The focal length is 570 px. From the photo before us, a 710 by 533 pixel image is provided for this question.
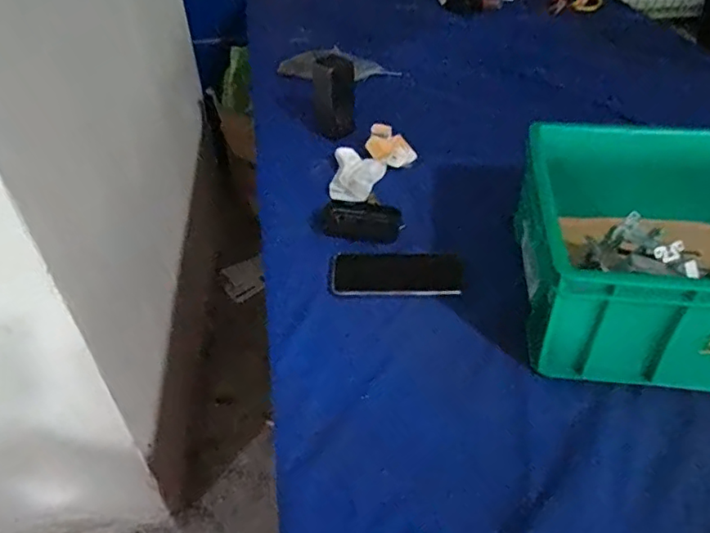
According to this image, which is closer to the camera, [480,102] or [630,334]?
[630,334]

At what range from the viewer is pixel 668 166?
755 millimetres

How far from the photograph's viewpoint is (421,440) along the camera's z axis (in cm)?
54.9

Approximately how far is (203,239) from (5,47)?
3.486 feet

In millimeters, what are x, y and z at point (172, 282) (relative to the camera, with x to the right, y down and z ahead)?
(-400, 35, 1239)

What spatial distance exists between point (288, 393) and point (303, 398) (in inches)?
0.64

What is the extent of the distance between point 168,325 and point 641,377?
0.932 meters

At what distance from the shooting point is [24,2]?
0.597 m

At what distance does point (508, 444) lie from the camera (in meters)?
0.540

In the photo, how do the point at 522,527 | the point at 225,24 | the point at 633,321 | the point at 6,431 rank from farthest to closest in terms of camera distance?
the point at 225,24, the point at 6,431, the point at 633,321, the point at 522,527

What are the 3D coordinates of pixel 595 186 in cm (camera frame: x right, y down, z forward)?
(33.6, -11.2, 79.2)

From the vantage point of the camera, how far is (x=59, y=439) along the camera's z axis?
993mm

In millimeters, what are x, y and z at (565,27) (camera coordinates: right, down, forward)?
(513, -582, 1377)

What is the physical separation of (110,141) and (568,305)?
2.666 feet

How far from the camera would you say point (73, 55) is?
78.9cm

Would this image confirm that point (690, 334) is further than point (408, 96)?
No

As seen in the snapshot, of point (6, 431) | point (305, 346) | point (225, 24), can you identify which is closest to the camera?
point (305, 346)

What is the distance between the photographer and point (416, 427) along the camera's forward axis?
0.559m

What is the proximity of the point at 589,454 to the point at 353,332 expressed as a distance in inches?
10.68

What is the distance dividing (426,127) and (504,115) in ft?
0.594

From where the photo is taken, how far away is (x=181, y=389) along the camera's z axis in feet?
4.638

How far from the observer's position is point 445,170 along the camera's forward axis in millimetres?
1068
